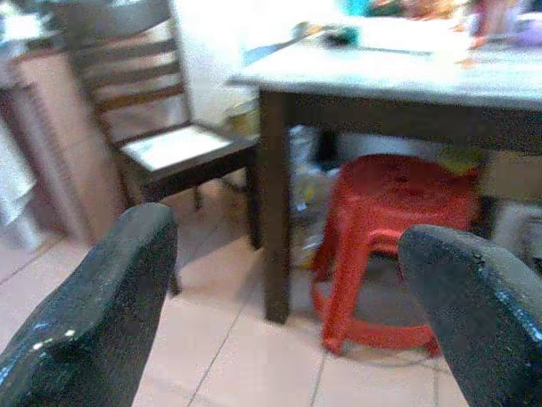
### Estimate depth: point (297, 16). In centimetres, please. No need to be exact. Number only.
114

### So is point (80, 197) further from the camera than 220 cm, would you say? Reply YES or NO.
NO

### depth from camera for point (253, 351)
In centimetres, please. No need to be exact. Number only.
96

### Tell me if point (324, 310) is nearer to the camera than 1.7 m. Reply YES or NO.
YES

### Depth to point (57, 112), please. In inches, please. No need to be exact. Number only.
42

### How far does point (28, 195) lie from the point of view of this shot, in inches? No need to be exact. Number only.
48

